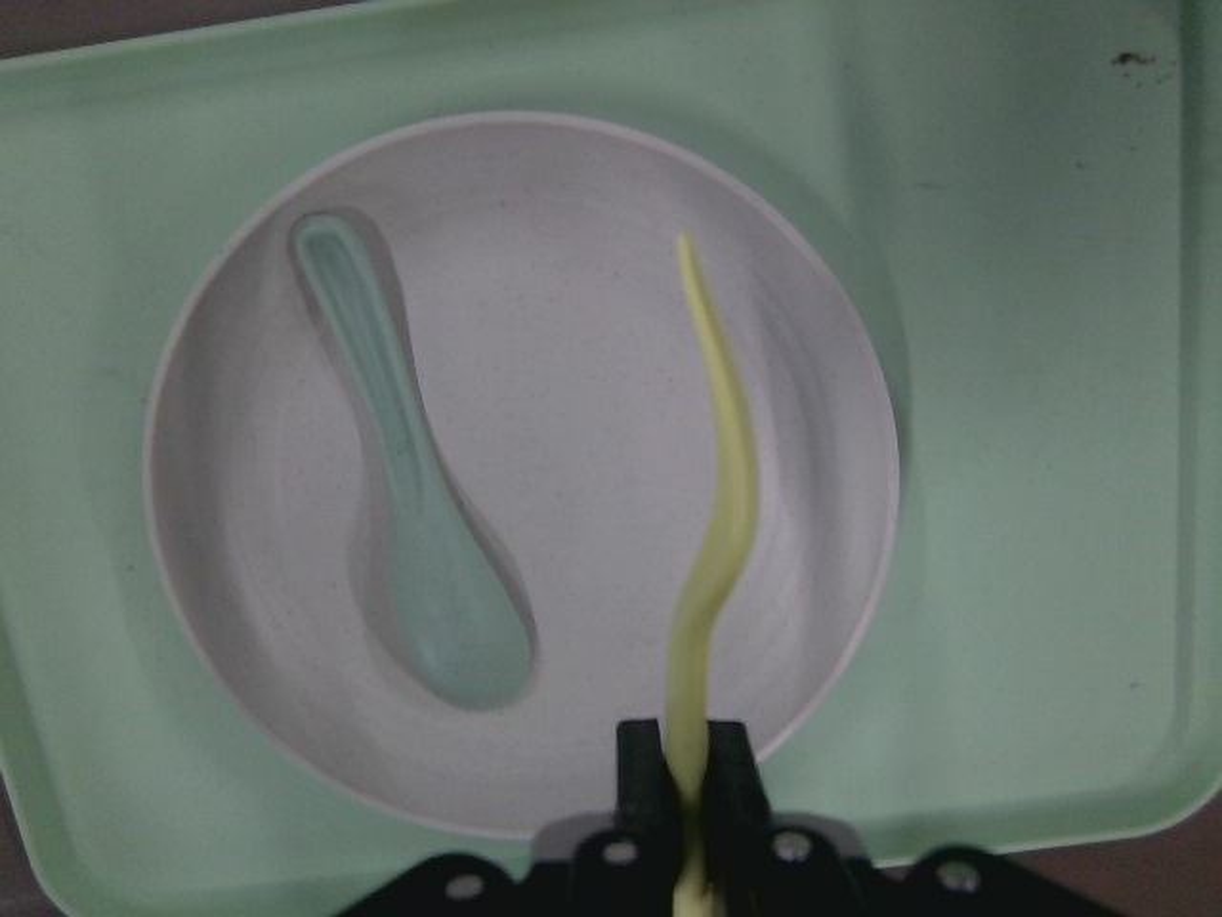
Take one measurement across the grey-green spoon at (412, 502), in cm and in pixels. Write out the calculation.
Real size ≈ 14.7 cm
Edges: (305, 219), (491, 708)
Size in the image = √((491 − 305)² + (708 − 219)²) = 523 px
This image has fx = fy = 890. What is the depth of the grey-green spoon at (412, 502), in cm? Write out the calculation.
Depth = focal length × real size / size in the image = 890 × 14.7 / 523 = 25.0 cm
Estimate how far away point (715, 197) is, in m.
0.216
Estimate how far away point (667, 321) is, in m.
0.243
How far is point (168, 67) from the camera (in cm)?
22.8
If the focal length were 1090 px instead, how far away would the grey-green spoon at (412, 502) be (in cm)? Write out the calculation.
Depth = focal length × real size / size in the image = 1090 × 14.7 / 523 = 30.6 cm
